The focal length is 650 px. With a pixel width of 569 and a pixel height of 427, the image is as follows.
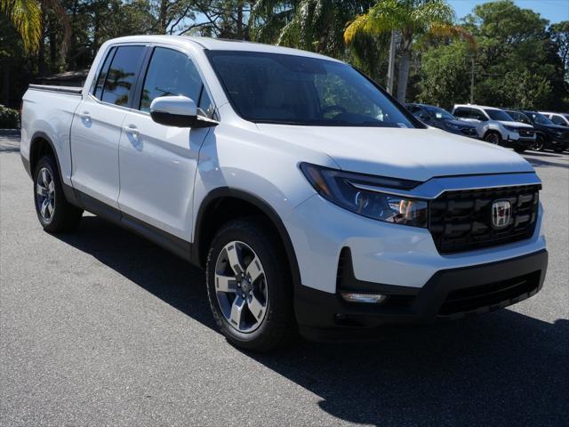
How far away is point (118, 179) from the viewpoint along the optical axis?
485 cm

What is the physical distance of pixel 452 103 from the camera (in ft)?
182

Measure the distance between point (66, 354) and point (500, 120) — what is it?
23.4 meters

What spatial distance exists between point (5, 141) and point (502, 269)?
53.6ft

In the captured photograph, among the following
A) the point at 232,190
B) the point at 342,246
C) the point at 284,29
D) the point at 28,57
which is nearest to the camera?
the point at 342,246

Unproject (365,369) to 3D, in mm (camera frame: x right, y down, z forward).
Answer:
(463, 889, 3721)

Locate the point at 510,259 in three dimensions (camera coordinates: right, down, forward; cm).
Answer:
(121, 25, 350)

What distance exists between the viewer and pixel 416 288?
3.18 metres

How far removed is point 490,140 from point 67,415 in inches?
920

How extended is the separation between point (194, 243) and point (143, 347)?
0.70 metres

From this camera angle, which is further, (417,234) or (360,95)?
(360,95)

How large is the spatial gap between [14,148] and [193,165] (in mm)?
12729

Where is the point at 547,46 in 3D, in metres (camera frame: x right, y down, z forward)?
(29.64, -18.81, 73.69)

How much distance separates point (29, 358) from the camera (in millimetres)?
3668

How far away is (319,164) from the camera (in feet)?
10.8

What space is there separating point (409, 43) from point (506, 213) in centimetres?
2104

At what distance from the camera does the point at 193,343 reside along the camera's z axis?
3.96 meters

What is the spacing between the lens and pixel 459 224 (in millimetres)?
3330

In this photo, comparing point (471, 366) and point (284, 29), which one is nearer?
point (471, 366)

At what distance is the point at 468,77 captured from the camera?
5759cm

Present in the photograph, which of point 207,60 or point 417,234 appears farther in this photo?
point 207,60

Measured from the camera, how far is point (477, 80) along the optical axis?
2488 inches

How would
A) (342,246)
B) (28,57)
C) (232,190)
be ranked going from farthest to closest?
(28,57) → (232,190) → (342,246)
